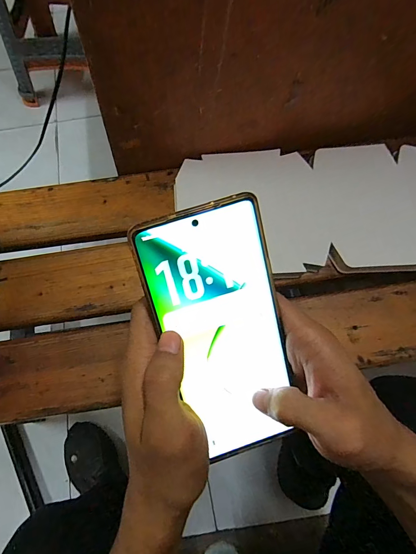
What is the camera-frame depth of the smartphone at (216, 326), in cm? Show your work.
Opposite edges: (188, 208), (258, 444)
Actual span parallel to the image plane ≈ 14.9 cm
Span in pixels = √((258 − 188)² + (444 − 208)²) = 246 px
Focal length ≈ 330 px
Depth = focal length × actual span / span in pixels = 330 × 14.9 / 246 = 20.0 cm
